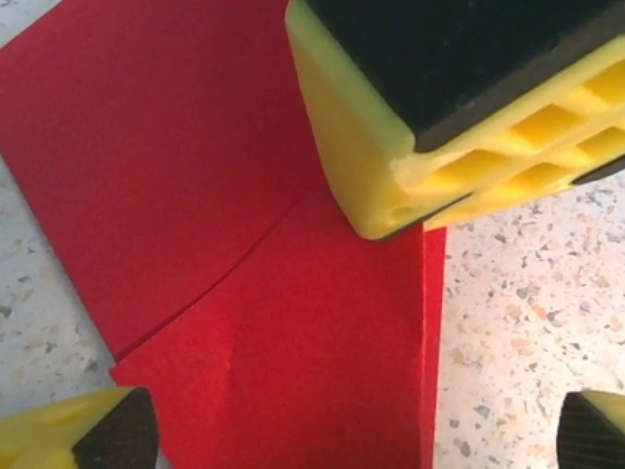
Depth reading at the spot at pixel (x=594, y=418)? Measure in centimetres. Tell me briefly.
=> The spot at pixel (x=594, y=418) sits about 7.9 centimeters away.
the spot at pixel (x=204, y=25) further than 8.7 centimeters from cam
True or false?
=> True.
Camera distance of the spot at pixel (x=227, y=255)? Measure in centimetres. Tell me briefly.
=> That's 13.7 centimeters.
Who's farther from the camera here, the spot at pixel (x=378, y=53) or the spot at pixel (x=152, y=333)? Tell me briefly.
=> The spot at pixel (x=152, y=333).
